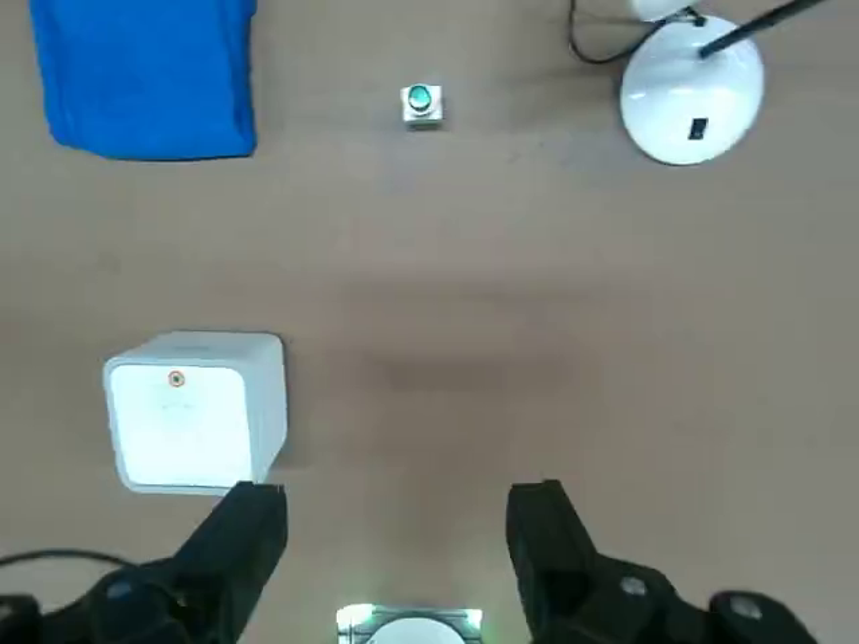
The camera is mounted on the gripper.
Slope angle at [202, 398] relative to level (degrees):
1
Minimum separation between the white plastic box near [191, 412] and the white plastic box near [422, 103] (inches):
11
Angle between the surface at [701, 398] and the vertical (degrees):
90
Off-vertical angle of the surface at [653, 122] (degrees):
77
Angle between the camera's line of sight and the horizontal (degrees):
75
